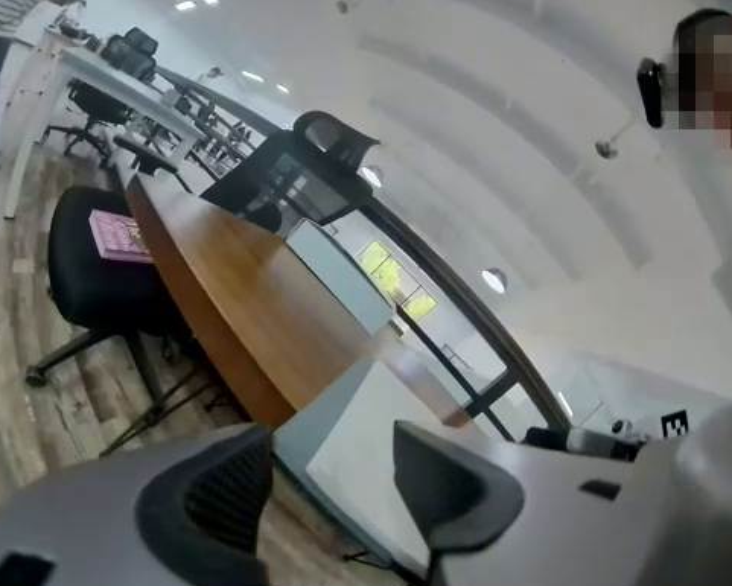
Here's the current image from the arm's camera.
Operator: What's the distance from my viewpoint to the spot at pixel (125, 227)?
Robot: Depth: 396 mm.
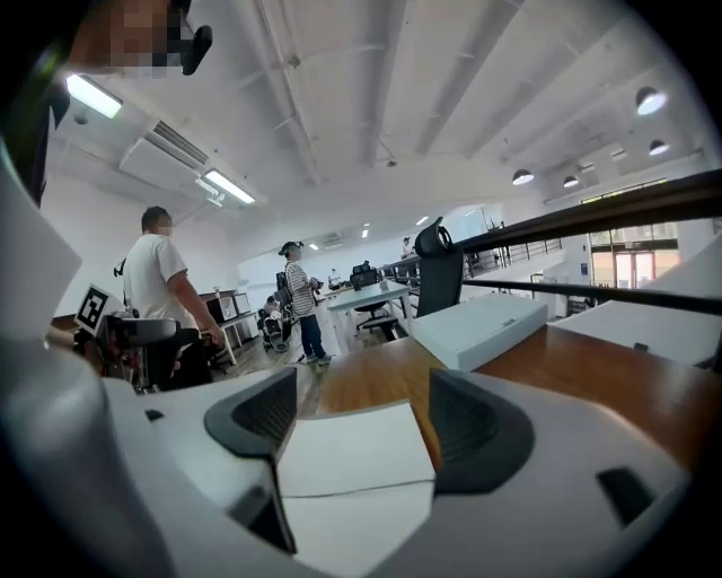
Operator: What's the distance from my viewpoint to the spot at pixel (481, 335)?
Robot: Depth: 296 mm.
